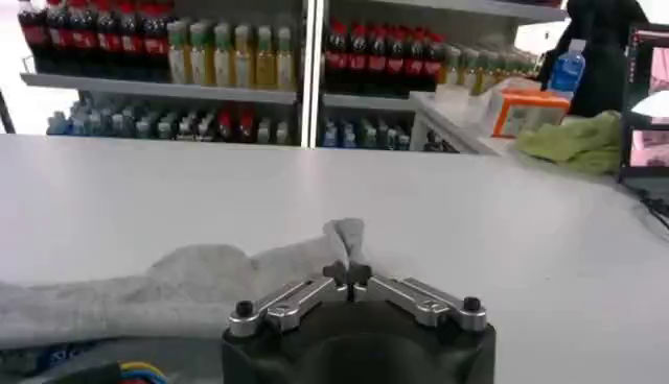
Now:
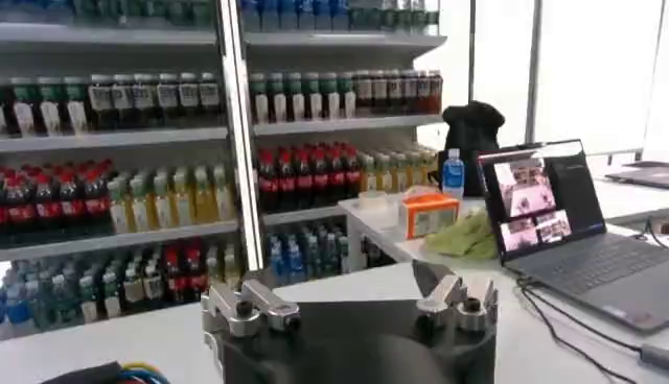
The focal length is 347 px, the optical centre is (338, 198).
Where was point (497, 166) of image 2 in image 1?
[657, 51]
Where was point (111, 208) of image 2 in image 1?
[169, 53]
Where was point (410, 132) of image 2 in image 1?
[509, 31]
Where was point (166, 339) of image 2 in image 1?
[208, 169]
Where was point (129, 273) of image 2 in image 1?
[182, 128]
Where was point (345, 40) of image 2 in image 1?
out of view
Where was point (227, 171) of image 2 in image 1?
[292, 37]
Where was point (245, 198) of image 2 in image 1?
[307, 71]
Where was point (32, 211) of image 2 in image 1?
[94, 40]
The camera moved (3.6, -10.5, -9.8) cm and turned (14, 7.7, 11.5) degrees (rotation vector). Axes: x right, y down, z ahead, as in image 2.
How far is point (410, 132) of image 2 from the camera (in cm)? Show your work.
Same point in image 1: (509, 31)
Lens distortion: small
Corrected for the turn = (509, 31) rotated by (-14, -7.7, -11.5) degrees = (419, 109)
Disparity in y = 109 - 132 = -23 px
Pixels from centre = 109 - 198 = -89 px
Depth = (focal length · move down - pixels from centre · move ahead) / disparity = (347 · (-10.5) - (-89) · (-9.8)) / (-23) = (-3643.5 - 872.2) / (-23) = -4515.7 / (-23) = 196.3 cm
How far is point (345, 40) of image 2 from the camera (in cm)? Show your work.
Same point in image 1: out of view, so can't triangulate
Depth by eye ≈ 143.9 cm
